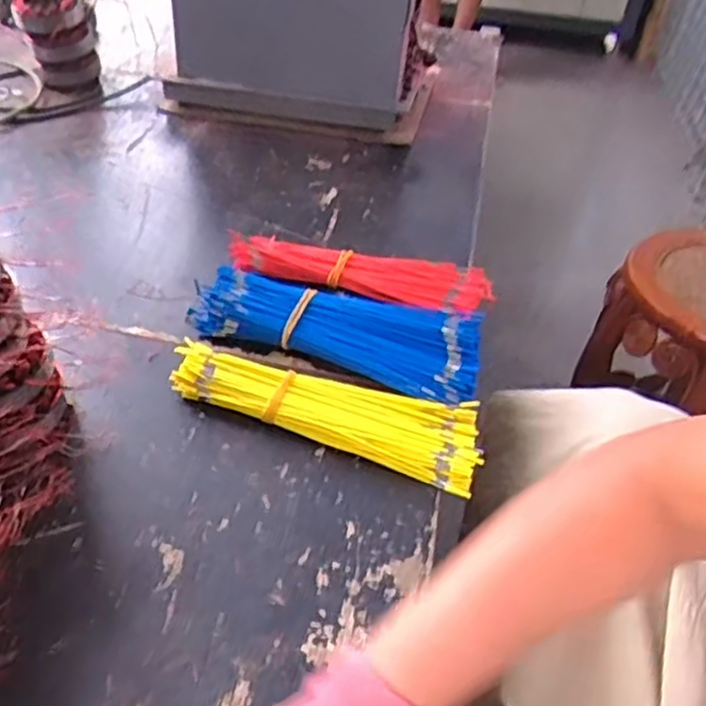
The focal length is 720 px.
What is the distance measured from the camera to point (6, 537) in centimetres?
46.8

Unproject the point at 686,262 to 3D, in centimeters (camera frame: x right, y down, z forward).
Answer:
(47.9, -13.1, 106.6)

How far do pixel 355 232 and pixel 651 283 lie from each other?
1.550 feet

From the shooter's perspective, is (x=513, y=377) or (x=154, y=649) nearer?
(x=154, y=649)

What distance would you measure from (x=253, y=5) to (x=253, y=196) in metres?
0.272

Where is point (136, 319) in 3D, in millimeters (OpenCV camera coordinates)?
(-195, -30, 639)

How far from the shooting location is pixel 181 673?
41.0 centimetres

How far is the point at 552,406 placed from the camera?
62.1 cm

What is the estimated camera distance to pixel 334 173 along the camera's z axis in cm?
85.1

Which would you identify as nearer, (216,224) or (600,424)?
(600,424)

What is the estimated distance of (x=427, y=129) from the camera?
94.5cm

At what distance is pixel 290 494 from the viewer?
20.07 inches

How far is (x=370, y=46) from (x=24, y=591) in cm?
75.5

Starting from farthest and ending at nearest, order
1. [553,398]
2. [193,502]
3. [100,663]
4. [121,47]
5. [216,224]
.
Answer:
[121,47] → [216,224] → [553,398] → [193,502] → [100,663]

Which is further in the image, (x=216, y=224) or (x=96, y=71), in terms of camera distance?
(x=96, y=71)

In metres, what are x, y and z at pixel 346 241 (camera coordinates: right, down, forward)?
(-0.007, -0.117, 0.756)

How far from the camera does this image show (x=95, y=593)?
0.449 metres

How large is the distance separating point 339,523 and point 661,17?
2.521 metres

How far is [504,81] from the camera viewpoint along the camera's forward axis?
2.466m

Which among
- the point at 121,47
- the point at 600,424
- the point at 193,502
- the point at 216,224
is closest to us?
the point at 193,502

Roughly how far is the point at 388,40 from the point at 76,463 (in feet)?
2.161

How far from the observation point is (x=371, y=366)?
58.6 centimetres

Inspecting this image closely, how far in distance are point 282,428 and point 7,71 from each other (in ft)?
2.574
